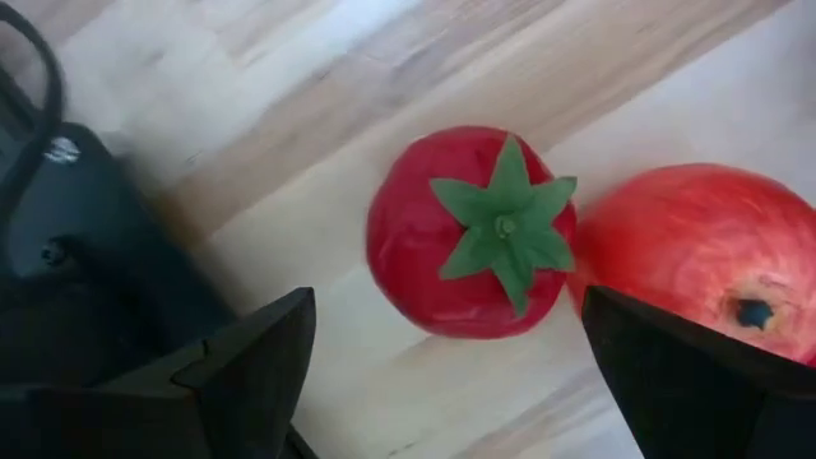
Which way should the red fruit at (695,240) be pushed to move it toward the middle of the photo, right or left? left
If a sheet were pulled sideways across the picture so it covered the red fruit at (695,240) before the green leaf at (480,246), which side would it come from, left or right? right
